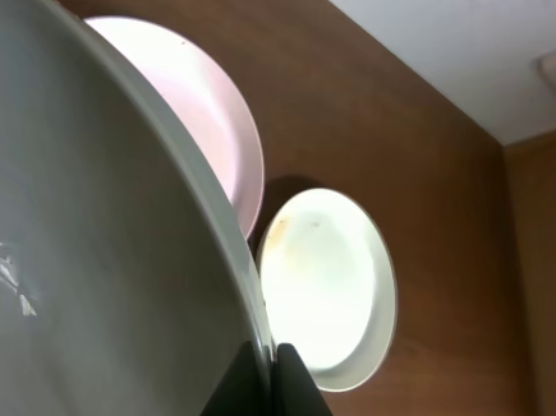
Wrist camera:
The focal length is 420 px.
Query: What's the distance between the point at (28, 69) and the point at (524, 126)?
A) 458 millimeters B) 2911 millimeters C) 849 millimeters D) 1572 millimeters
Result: C)
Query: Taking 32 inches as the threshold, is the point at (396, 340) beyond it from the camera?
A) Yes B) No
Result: B)
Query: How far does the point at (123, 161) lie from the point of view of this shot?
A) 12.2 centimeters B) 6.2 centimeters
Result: A)
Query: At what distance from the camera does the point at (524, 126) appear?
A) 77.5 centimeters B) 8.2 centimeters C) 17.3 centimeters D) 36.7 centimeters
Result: A)
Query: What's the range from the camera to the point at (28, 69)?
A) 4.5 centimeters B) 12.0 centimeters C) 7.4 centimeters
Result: B)
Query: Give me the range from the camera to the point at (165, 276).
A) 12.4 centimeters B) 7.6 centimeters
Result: A)
